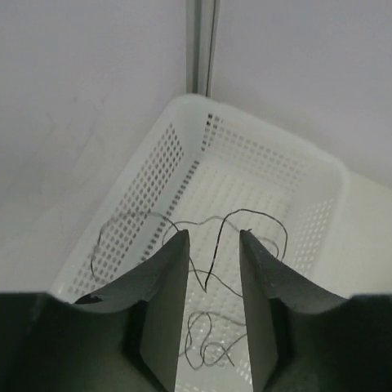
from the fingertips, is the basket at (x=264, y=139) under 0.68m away yes
